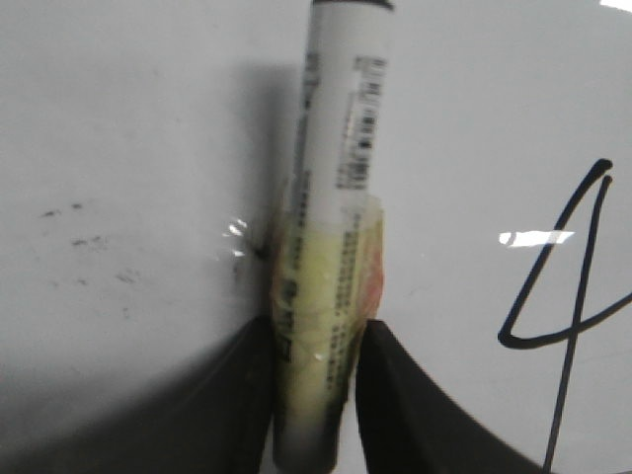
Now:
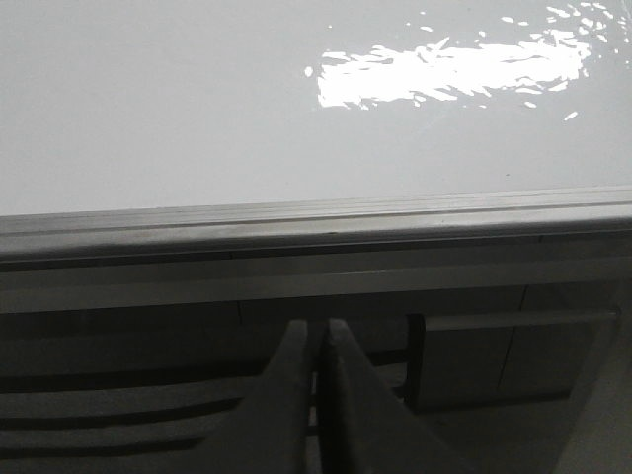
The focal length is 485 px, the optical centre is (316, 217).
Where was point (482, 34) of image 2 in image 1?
out of view
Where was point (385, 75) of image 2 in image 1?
out of view
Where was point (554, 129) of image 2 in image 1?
out of view
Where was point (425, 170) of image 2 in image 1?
out of view
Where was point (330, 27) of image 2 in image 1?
out of view
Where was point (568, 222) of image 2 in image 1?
out of view
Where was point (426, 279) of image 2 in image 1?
out of view
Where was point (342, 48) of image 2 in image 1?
out of view
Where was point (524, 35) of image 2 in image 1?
out of view
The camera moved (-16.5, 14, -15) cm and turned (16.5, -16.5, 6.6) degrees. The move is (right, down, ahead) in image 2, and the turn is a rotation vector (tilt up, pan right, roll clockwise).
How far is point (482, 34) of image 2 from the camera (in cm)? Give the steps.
In image 1: out of view, so can't triangulate
Depth ≈ 26.3 cm
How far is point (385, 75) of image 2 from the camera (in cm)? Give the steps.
In image 1: out of view, so can't triangulate
Depth ≈ 25.7 cm
